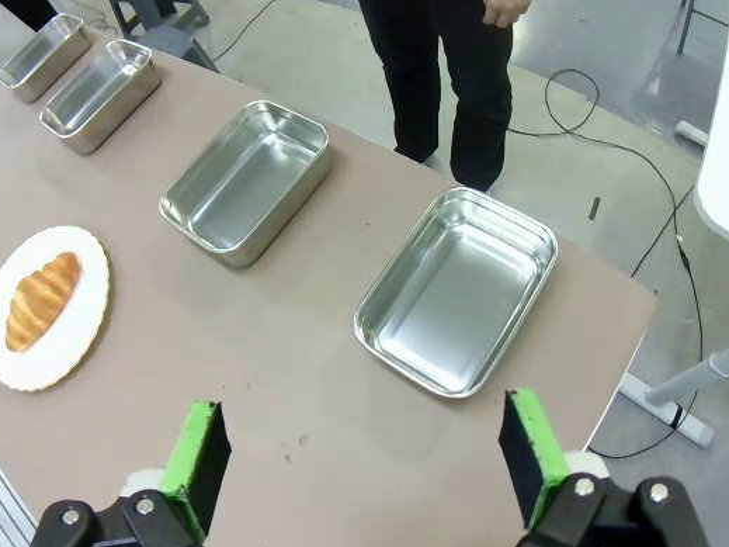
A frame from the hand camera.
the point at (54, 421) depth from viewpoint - 19.1 inches
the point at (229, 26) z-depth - 82.0 inches
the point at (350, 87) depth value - 70.7 inches
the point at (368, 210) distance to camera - 21.4 inches
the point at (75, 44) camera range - 29.4 inches
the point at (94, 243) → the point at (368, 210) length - 13.2 inches
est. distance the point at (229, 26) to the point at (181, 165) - 71.5 inches
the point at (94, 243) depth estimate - 22.1 inches
